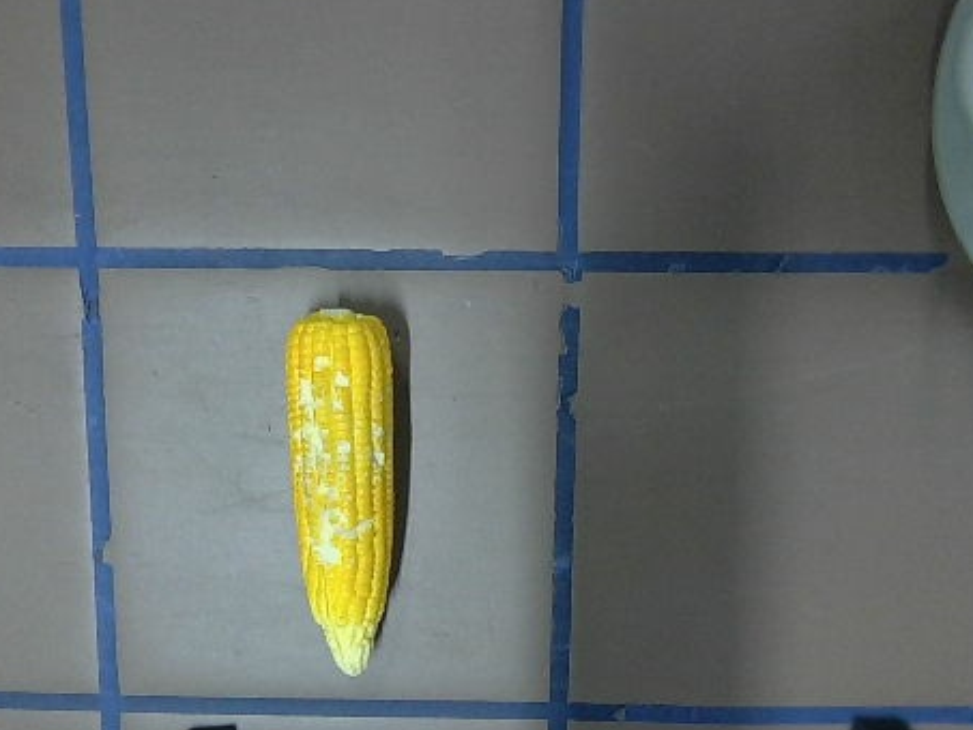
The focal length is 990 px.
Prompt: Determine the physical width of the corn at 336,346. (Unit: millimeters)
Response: Somewhere near 47 mm.

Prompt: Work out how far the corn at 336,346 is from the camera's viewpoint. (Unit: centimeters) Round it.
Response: Roughly 47 cm.

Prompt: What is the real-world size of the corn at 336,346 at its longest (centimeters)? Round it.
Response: It's 19 cm long.

